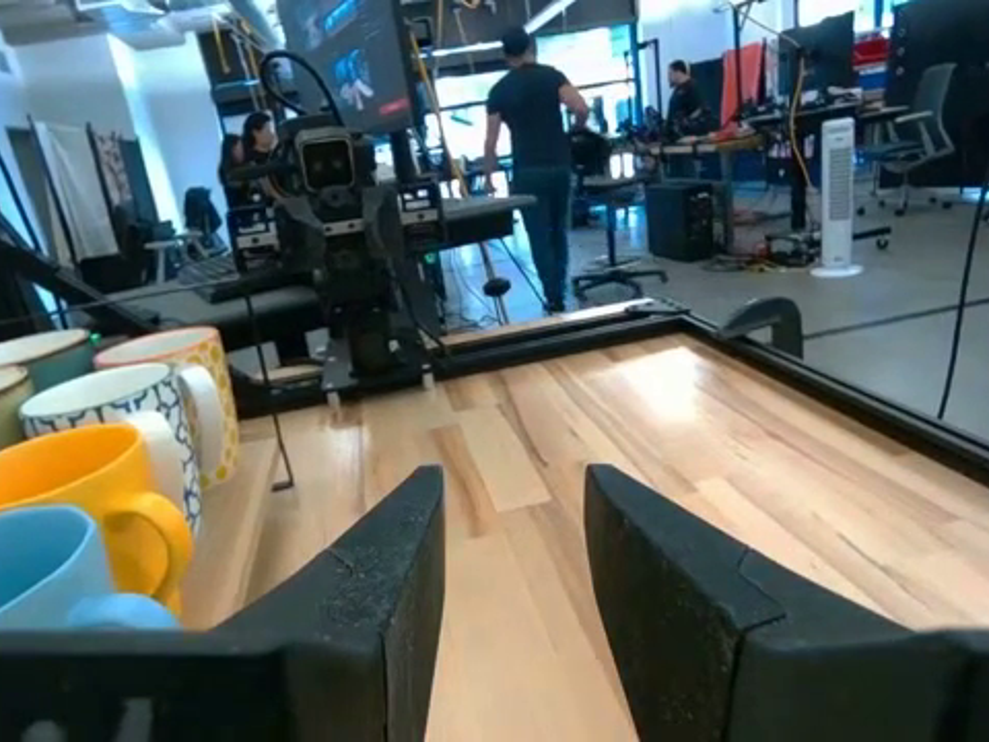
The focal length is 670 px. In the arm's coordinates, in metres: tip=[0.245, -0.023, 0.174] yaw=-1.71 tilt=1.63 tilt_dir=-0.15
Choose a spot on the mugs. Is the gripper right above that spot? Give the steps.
Mugs: at (64, 495)
Where the gripper would land: below the image
Offset right in the image ~ -0.181 m
Offset up in the image ~ 0.145 m
Image right, in the arm's axes = (cos(yaw), sin(yaw)) = (cos(-1.71), sin(-1.71)) = (-0.139, -0.990)
Image up, in the arm's axes = (-sin(yaw), cos(yaw)) = (0.990, -0.139)
Move = offset right * image right + offset up * image up = -0.181 * (-0.139, -0.990) + 0.145 * (0.990, -0.139) = (0.169, 0.159) m
New position = tip + move = (0.245, -0.023) + (0.169, 0.159) = (0.414, 0.136) m
Length of the move = sqrt(0.169**2 + 0.159**2) = 0.232 m
Lined up (within 0.02 m)? 0.232 >= 0.02, so no
